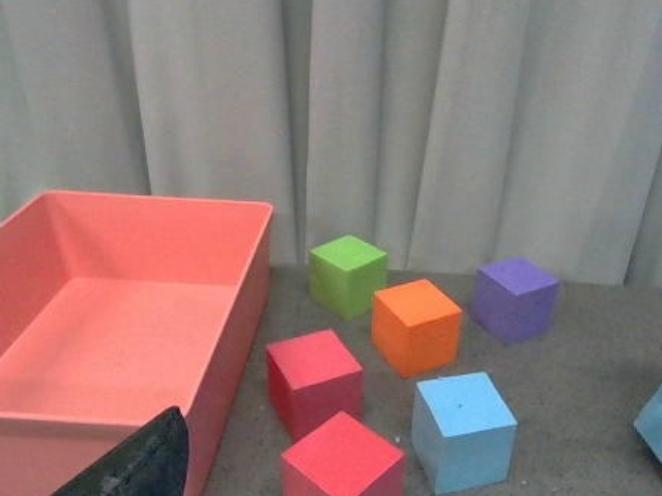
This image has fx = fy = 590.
Q1. Work out how far the gripper fingertips are from the resting block at pixel (314,376).
A1. Around 14in to the resting block at pixel (314,376).

